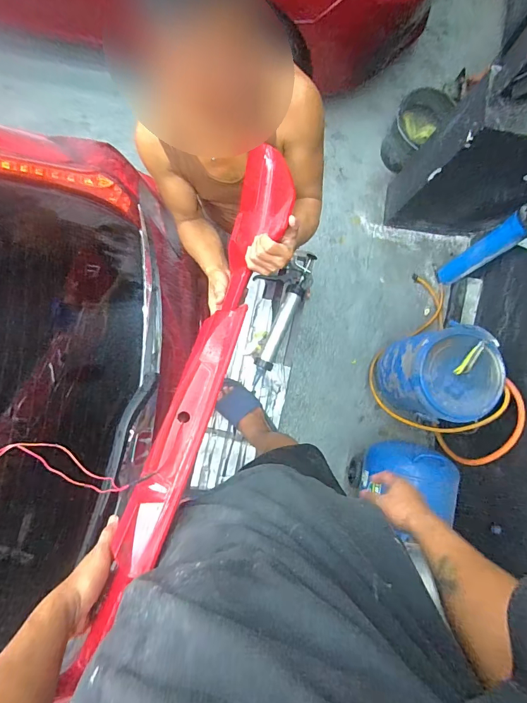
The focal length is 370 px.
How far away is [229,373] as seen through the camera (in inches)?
50.52

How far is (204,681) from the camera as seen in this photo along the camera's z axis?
0.769 ft

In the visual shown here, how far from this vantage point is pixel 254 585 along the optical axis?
11.91 inches

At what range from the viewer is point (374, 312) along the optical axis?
2054mm

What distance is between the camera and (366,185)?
6.671ft

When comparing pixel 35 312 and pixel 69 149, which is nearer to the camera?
pixel 35 312

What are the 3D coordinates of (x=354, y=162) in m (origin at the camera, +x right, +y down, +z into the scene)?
(0.480, -0.999, 1.964)

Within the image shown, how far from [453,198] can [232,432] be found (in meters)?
1.514

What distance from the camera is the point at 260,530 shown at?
40.6 centimetres

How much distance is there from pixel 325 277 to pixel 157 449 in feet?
5.287

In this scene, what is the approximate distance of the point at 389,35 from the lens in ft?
5.498

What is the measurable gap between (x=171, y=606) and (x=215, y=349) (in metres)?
0.404

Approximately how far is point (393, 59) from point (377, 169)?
0.476m

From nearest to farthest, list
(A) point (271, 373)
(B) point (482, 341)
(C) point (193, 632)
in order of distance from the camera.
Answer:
(C) point (193, 632) → (A) point (271, 373) → (B) point (482, 341)

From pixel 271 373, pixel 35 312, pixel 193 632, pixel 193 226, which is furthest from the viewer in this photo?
pixel 271 373

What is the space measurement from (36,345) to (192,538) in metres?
0.528

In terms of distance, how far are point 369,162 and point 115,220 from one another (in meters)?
1.603

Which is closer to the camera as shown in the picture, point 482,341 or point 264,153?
point 264,153

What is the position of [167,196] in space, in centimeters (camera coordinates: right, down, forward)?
(-23.4, -37.8, 90.6)

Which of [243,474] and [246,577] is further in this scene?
[243,474]

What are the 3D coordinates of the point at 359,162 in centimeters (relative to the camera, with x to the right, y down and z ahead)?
(50.9, -100.5, 196.9)

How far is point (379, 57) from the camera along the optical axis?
172.8 cm

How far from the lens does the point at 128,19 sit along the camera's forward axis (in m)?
0.563
